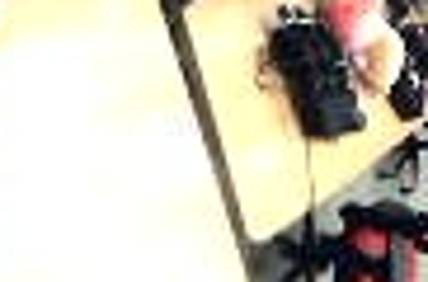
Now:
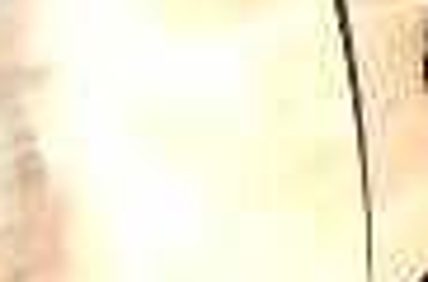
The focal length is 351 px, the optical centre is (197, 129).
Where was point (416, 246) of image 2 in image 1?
[276, 197]
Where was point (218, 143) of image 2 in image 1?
[111, 85]
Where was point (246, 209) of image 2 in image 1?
[126, 115]
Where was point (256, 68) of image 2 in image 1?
[127, 58]
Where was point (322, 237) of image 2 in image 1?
[170, 139]
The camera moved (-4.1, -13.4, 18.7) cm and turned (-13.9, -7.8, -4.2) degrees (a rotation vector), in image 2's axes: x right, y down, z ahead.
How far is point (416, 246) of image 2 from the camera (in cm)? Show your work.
In image 1: (276, 197)
Lens distortion: too large to triangulate
Depth ≈ 31.3 cm
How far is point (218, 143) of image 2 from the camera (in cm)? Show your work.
In image 1: (111, 85)
Lens distortion: small
Without the rotation = (111, 85) rotated by (13.9, 7.8, 4.2) degrees = (163, -9)
Parallax in y = -9 - 143 = -152 px
Pixels from centre = -9 - 129 = -138 px
Depth = (focal length · move down - pixels from centre · move ahead) / parallax = (351 · (-13.4) - (-138) · 18.7) / (-152) = (-4703.4 - (-2580.6)) / (-152) = -2122.8 / (-152) = 14.0 cm
